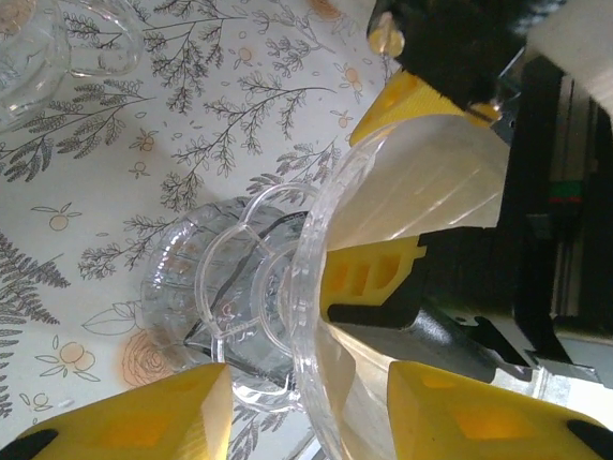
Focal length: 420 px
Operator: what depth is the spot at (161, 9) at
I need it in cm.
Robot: 25.3 centimetres.
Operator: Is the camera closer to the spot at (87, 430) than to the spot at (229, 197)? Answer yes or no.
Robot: Yes.
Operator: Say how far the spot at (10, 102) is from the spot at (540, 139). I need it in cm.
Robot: 23.5 centimetres.
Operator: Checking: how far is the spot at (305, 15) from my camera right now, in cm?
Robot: 31.5 centimetres.
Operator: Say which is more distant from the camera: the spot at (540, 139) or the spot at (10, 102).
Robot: The spot at (10, 102).
